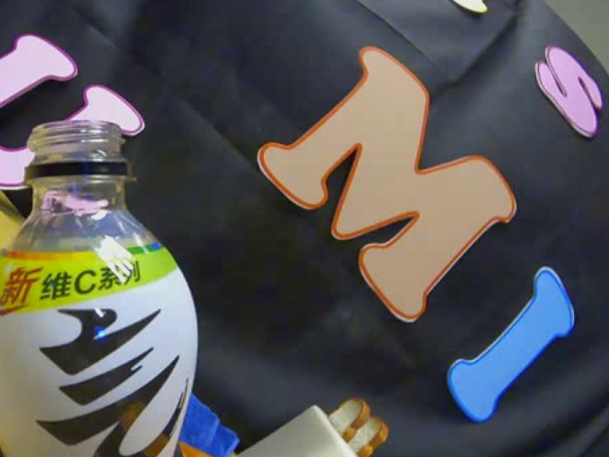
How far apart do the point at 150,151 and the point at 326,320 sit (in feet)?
1.32

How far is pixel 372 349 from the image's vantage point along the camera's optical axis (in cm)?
65.9

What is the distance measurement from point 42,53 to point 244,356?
641 millimetres

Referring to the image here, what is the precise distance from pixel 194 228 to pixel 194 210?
3.0 cm

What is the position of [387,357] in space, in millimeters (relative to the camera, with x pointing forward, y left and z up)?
(663, -149, -220)

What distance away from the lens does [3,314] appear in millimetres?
70

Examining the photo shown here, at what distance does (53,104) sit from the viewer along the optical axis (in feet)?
1.89

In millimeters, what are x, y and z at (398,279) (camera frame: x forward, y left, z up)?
(669, -153, -84)

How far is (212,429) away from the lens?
19.02 inches

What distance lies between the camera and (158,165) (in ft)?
2.08

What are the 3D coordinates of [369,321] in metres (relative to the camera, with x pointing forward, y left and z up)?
(0.660, -0.110, -0.155)

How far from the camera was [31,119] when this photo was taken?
568 mm

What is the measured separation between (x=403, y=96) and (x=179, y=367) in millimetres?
704

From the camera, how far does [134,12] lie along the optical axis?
600 millimetres

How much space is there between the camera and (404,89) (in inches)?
27.69

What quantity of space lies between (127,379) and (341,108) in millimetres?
656

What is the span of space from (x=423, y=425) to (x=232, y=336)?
1.273ft

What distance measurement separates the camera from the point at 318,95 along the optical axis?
0.68 metres
